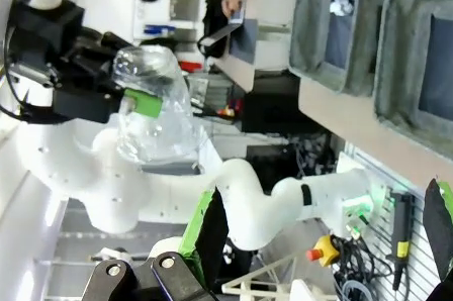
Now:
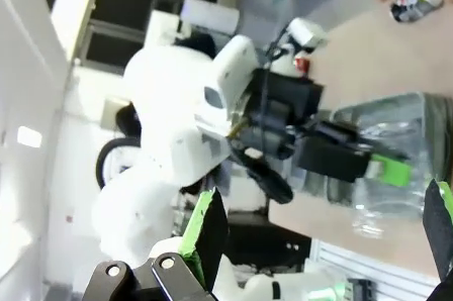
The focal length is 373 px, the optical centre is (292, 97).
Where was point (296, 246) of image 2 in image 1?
hidden
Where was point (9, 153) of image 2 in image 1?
hidden
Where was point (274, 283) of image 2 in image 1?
[304, 186]
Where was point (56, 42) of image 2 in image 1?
out of view
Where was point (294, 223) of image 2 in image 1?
[328, 119]
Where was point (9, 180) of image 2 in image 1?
hidden
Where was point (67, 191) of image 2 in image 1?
hidden
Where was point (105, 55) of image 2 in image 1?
out of view
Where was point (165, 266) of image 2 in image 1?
on the gripper
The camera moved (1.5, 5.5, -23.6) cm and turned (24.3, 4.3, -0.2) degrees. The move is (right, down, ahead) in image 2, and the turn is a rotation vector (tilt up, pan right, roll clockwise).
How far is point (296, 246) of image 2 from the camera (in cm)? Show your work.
Match in image 1: hidden, so can't triangulate
Depth by eye ≈ 221.9 cm
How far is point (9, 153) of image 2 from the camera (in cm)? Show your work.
Match in image 1: hidden, so can't triangulate
Depth by eye ≈ 288.6 cm
